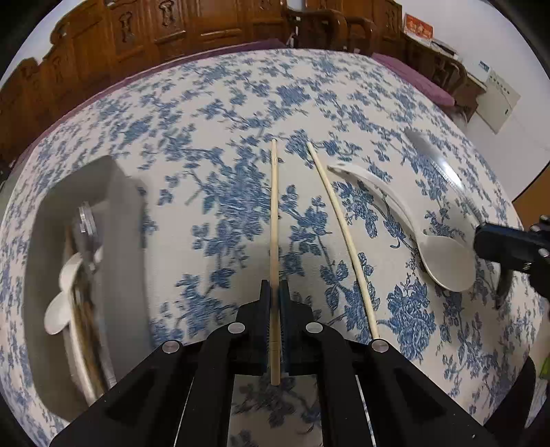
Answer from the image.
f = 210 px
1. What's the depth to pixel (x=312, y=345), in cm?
7.3 cm
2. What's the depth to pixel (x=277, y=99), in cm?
24.8 cm
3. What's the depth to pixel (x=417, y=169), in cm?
20.1 cm
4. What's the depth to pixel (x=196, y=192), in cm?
17.5 cm
